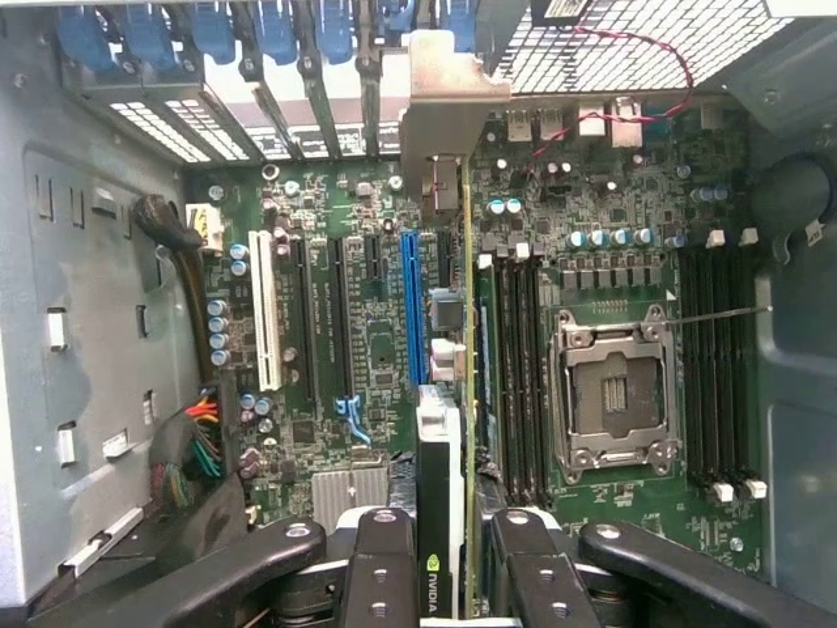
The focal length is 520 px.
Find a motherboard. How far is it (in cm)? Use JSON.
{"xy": [617, 412], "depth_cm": 30.2}
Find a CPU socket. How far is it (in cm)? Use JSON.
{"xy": [611, 372], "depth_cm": 30.1}
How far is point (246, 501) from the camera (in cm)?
28.3
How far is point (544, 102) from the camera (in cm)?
26.9
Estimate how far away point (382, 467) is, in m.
0.295
